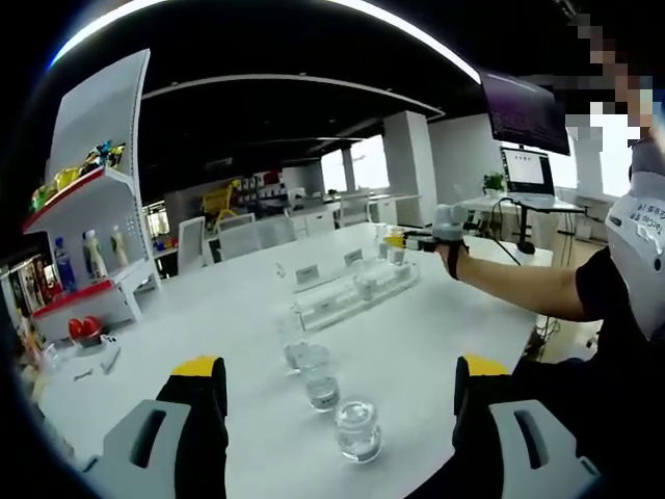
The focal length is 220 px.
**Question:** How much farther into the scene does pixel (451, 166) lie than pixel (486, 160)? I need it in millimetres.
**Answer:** 786

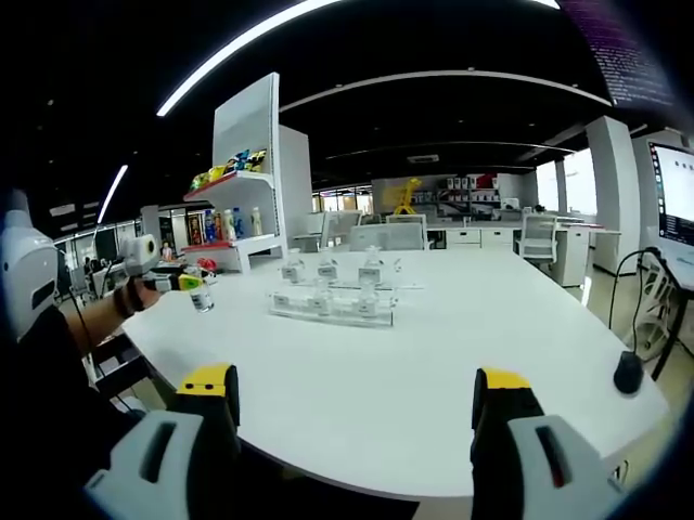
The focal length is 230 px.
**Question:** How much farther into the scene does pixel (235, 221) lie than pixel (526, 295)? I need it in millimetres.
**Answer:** 908

